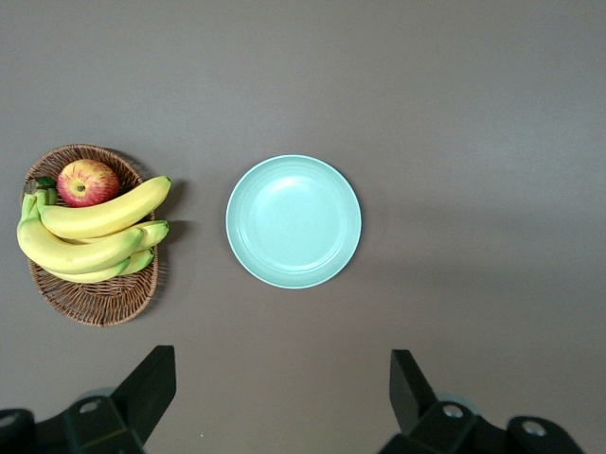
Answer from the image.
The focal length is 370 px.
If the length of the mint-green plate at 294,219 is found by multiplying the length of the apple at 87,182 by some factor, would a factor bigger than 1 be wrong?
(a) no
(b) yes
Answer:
a
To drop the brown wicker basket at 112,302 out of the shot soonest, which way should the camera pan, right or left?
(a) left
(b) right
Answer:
b
